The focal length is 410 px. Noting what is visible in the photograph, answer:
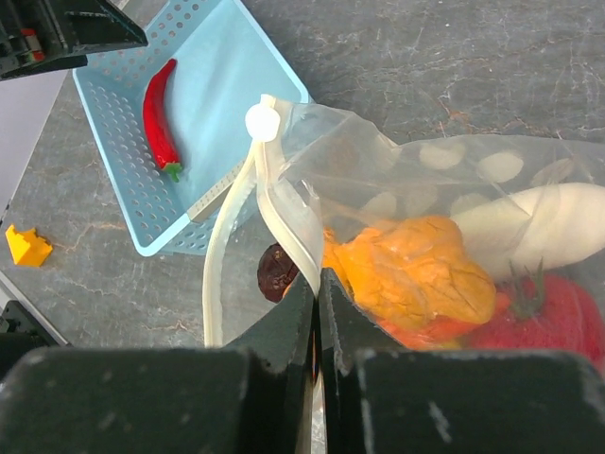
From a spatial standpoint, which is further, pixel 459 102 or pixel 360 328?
pixel 459 102

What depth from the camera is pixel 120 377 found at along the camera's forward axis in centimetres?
3.3

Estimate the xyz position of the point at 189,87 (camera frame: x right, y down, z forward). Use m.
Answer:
(-0.138, -0.172, 0.510)

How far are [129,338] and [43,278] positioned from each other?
0.679ft

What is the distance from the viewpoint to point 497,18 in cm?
33.7

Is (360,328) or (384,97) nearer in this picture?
(360,328)

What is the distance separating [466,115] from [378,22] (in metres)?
0.138

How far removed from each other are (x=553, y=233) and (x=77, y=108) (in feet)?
2.169

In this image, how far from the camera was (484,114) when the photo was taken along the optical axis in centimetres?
32.7

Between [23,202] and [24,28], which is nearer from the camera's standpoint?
[24,28]

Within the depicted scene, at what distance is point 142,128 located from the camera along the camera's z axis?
0.520 m

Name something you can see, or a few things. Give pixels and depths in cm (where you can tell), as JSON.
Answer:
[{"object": "red tomato", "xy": [546, 317]}, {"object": "white radish", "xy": [546, 218]}, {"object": "yellow block", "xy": [26, 245], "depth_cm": 57.7}]

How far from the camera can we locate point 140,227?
0.395 meters

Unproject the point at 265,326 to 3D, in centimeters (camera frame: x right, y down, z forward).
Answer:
(-0.8, 2.2, 9.2)

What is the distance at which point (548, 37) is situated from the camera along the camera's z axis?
31.3cm

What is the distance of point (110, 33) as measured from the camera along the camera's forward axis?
0.320m

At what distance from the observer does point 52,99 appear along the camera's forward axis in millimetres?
739
